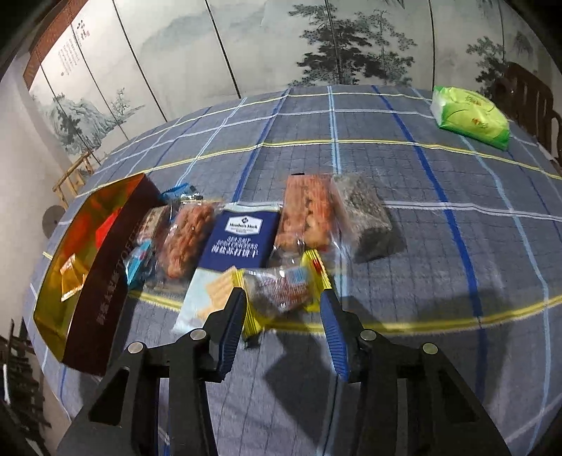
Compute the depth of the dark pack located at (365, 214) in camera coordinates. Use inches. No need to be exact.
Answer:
5 inches
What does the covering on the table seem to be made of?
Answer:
It seems to be made of woven fabric.
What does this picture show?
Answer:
A black two-fingered gripper reaches over a table covered with a checked cloth, where several packaged snacks lie beside an open box.
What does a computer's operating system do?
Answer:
It manages the computer's hardware and lets other programs run on it.
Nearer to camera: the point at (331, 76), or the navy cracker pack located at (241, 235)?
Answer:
The navy cracker pack located at (241, 235)
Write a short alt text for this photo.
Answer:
A robot gripper hovers over wrapped snacks on a dining table.
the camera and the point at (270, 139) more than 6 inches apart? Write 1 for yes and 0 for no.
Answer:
1
